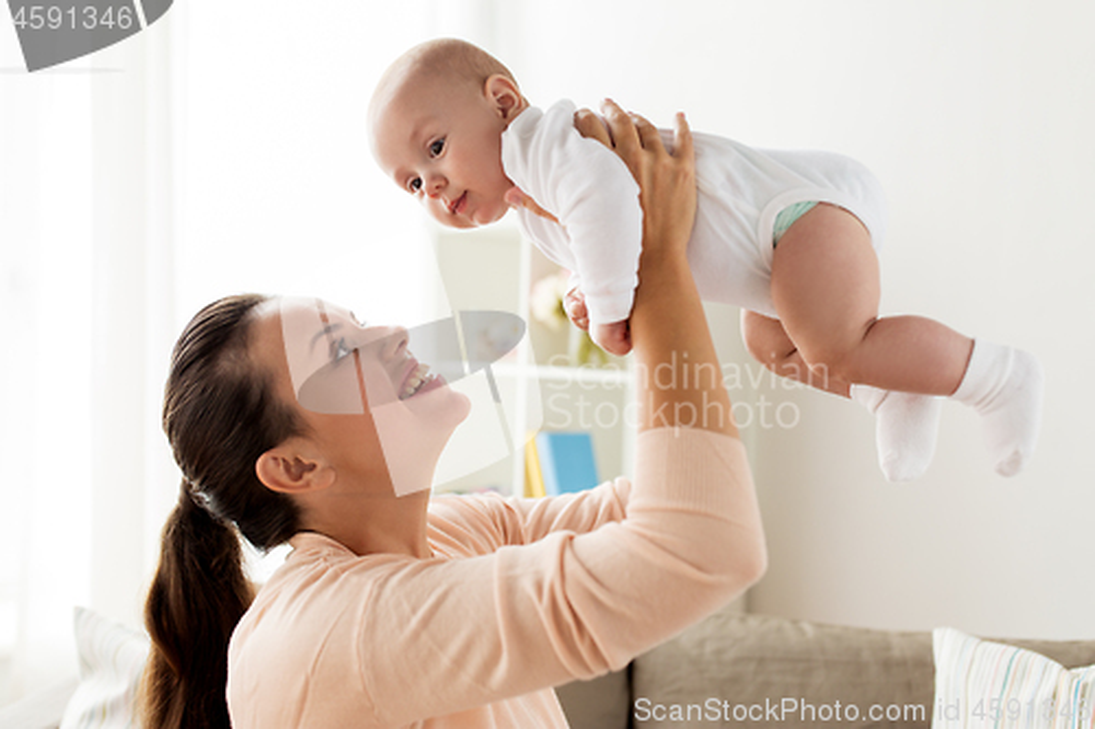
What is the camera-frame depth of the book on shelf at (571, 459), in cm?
236.9
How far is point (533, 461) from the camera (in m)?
2.356
